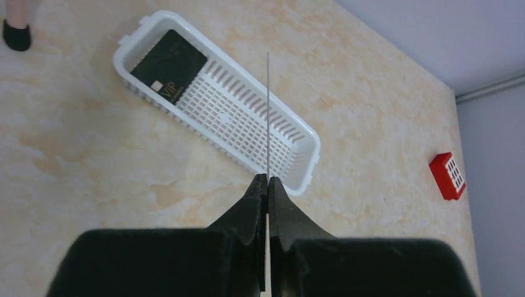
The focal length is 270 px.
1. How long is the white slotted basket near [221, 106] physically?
203mm.
